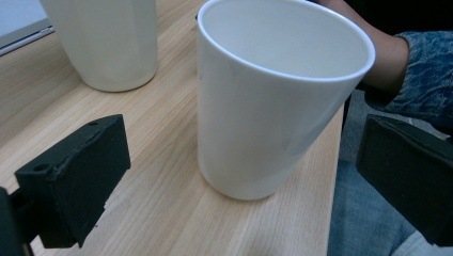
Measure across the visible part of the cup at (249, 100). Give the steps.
Physical size ≈ 6.5 cm
Opposite edges: (198, 100), (344, 100)
Apparent size = 344 − 198 = 146 px
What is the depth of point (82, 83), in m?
0.21
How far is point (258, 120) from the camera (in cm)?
9.7
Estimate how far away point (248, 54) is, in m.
0.14
